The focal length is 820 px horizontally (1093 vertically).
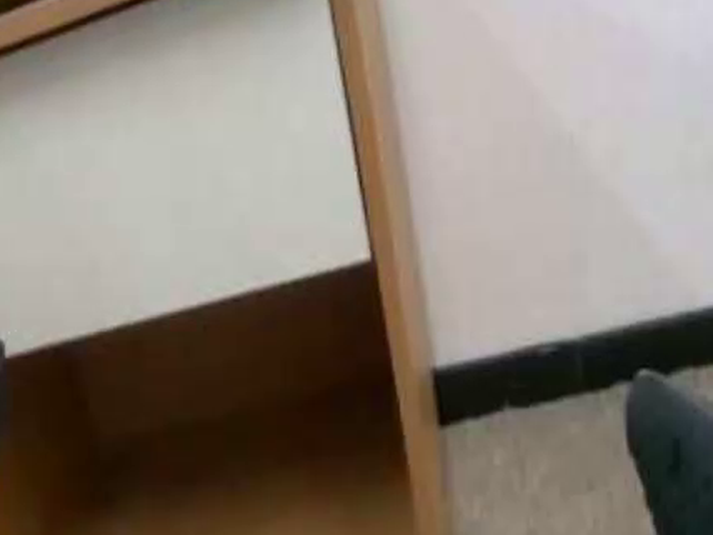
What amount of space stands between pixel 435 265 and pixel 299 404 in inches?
7.07

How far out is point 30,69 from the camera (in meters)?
0.484

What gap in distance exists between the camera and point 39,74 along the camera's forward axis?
1.594 feet

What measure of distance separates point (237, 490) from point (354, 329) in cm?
18.7

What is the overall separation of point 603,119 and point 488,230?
130mm

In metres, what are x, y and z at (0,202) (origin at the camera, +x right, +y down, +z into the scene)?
(-0.231, -0.033, 0.509)

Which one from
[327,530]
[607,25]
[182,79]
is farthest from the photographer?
[607,25]

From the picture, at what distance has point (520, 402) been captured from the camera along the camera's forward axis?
898mm

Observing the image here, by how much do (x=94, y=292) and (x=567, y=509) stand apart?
457 millimetres

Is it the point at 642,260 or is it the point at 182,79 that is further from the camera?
the point at 642,260

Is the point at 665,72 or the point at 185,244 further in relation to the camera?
the point at 665,72

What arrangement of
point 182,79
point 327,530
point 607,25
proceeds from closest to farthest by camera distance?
point 182,79
point 327,530
point 607,25

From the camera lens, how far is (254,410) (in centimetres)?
87.8

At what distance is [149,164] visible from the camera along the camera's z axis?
50.3 centimetres

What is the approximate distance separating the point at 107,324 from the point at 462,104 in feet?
1.362

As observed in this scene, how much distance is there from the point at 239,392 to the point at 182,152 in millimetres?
418

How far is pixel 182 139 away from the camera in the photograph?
49.9 centimetres

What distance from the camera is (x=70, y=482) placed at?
80.8cm

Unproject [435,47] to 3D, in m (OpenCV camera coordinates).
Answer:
(0.071, -0.153, 0.806)

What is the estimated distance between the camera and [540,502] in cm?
76.8

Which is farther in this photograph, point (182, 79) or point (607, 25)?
point (607, 25)

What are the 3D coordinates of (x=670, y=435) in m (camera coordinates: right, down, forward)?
(0.046, 0.019, 0.124)

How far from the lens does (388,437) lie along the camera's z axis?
777mm
